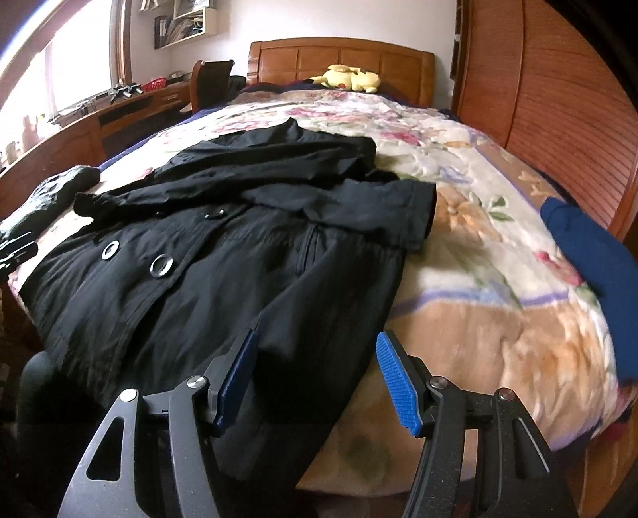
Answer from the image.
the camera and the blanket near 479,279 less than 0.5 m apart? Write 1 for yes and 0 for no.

1

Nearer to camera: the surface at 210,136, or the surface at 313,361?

the surface at 313,361

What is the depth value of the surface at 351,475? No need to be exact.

0.10 m

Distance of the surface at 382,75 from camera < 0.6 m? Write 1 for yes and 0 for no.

0

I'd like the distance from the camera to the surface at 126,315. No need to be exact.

0.14 m

